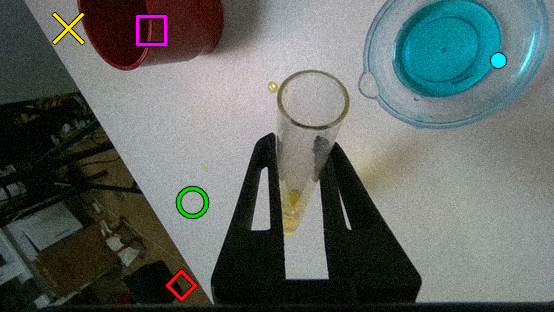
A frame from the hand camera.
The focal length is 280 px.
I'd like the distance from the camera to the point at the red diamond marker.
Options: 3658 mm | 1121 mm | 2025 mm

2025 mm

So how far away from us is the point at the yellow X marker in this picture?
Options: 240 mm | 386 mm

386 mm

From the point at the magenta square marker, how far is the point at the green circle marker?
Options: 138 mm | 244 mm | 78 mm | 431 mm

244 mm

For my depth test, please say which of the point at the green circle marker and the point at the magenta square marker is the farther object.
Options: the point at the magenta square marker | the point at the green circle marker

the point at the green circle marker

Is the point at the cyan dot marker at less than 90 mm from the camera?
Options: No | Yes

No

